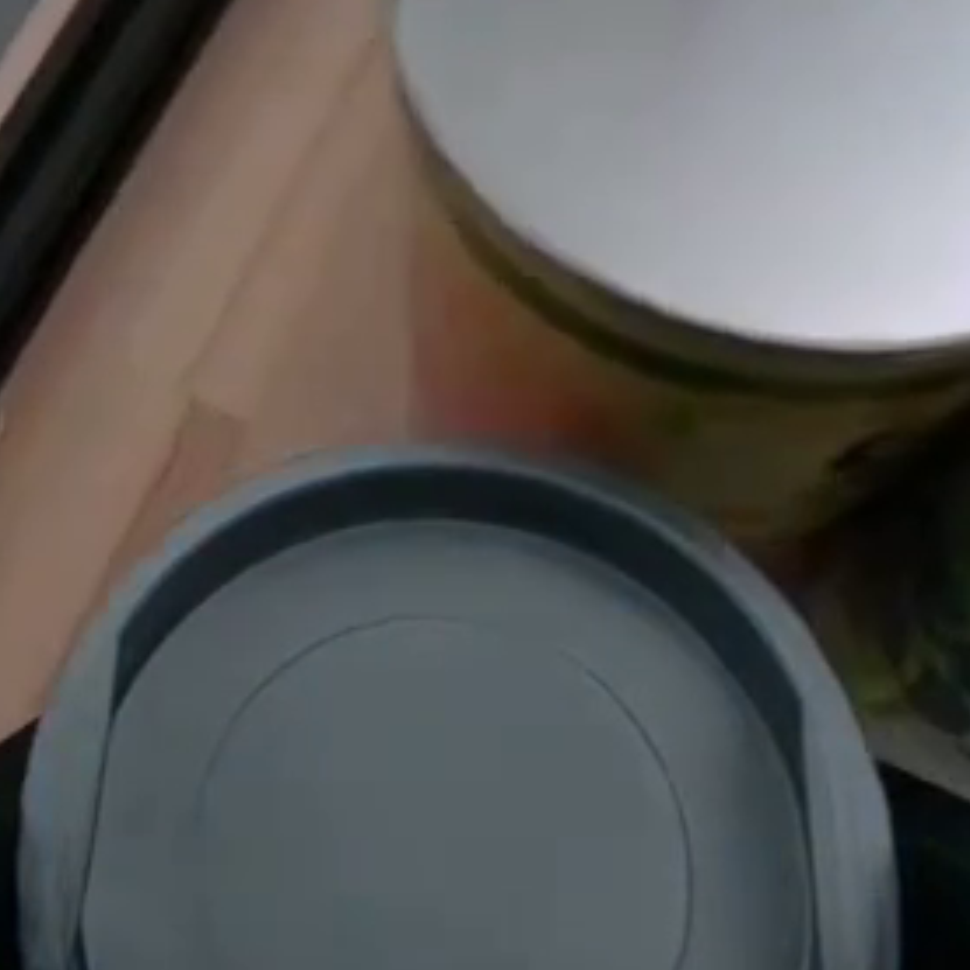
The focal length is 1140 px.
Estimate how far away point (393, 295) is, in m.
0.226
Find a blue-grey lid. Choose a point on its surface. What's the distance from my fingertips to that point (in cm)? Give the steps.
Where the fingertips would meet: pixel (446, 778), depth ≈ 11.0 cm
Blue-grey lid: pixel (460, 849), depth ≈ 8.7 cm
Ahead = object depth − fingertip depth = 8.7 − 11.0 = -2.3 cm
Right of the fingertips ≈ -0.1 cm
Down from the fingertips ≈ 0.2 cm
Distance = √(ahead² + right² + down²) = √((-2.3)² + (-0.1)² + 0.2²) = 2.3 cm
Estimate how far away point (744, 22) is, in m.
0.080
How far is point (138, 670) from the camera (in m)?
0.091
